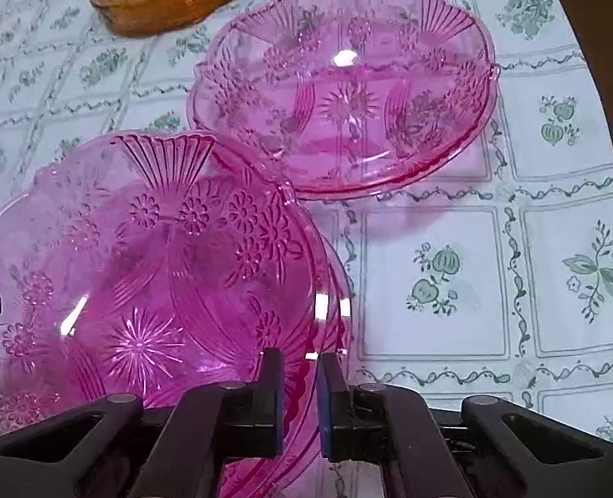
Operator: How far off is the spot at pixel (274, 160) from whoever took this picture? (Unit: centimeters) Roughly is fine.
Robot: I'd estimate 30 centimeters.
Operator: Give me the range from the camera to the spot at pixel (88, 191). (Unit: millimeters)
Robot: 213 millimeters.
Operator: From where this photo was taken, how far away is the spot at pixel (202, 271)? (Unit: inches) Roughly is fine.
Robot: Approximately 8 inches.
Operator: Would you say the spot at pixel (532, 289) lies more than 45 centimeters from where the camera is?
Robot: No.
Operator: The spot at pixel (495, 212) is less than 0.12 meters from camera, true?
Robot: No.
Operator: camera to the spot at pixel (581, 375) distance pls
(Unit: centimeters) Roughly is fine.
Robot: Roughly 21 centimeters from the viewpoint.
